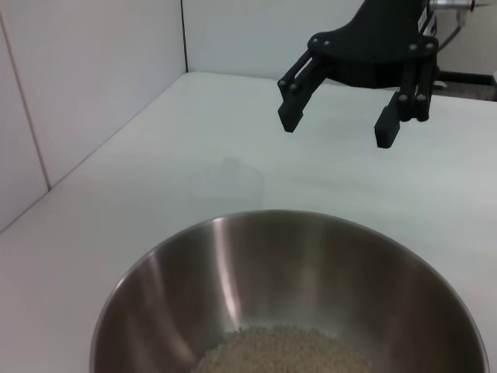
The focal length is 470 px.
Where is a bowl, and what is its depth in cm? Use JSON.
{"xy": [232, 256], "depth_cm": 36.9}
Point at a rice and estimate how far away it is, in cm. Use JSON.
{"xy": [279, 350], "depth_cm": 36.4}
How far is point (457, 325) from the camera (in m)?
0.293
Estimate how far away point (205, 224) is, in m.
0.352
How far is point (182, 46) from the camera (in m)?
0.835
